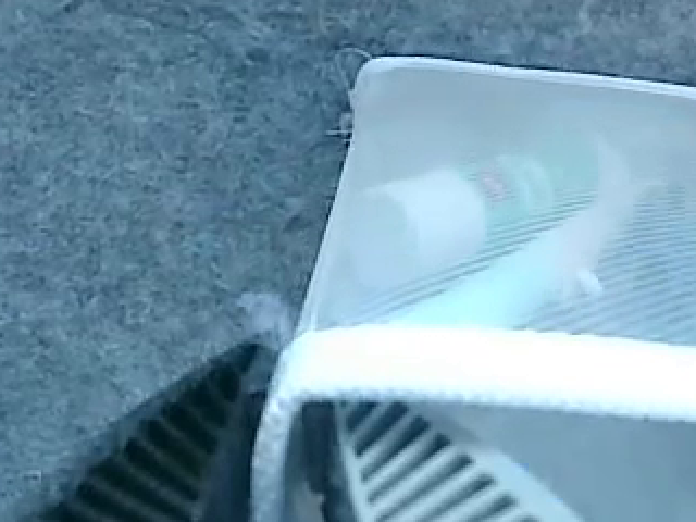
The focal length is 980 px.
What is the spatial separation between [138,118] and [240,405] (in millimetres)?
178

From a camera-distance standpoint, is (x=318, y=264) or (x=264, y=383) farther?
(x=318, y=264)

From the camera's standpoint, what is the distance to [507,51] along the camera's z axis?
11.05 inches

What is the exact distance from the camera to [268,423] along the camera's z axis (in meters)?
0.114

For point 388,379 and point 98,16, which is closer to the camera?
point 388,379

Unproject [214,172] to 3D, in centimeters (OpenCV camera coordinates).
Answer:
(-3.8, -2.5, 27.7)

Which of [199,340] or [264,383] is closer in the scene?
[264,383]

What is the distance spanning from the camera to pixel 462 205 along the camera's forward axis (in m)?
0.259

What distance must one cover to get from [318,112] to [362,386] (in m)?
0.179

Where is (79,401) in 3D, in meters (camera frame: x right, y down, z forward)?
(-0.075, 0.039, 0.274)

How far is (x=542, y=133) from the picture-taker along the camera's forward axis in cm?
27.2

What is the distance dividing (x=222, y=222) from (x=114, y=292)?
36 mm

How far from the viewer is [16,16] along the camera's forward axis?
27.7 centimetres

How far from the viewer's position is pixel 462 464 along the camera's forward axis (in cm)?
10.3

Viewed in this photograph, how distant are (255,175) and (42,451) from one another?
0.318ft

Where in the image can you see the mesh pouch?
(670, 242)

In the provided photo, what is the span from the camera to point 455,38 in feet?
0.921

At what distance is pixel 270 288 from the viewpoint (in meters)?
0.276
